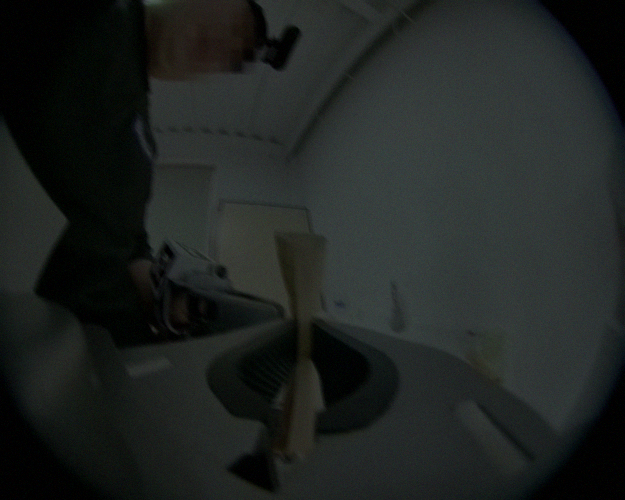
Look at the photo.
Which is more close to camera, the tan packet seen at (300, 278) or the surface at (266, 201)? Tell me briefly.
The tan packet seen at (300, 278) is closer to the camera.

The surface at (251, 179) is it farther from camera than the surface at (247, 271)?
Yes

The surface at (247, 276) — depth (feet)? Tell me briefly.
Looks like 3.6 feet.

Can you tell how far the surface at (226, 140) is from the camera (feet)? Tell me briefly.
Maybe 4.8 feet.

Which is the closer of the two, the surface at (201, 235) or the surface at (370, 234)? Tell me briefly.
The surface at (370, 234) sits closer.

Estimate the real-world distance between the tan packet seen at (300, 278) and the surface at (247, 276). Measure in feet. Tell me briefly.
The distance is about 3.7 feet.

